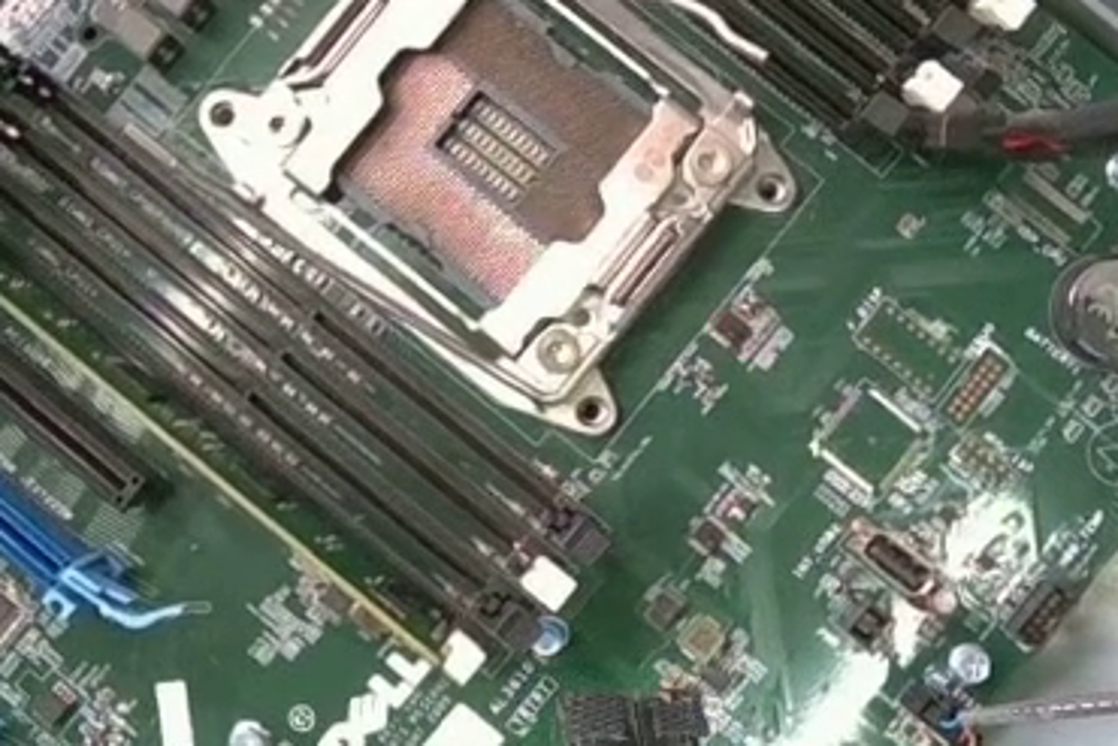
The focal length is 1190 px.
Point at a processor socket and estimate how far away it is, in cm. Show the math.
Position in the image: (484, 140)
Edges: (343, 1), (676, 267)
Apparent size = √((676 - 343)² + (267 - 1)²) = 426 px
Real size ≈ 8.4 cm
Distance = focal length × real size / apparent size = 1190 × 8.4 / 426 = 23.5 cm
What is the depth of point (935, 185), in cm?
23.5
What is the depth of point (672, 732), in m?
0.143
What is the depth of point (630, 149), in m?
0.229
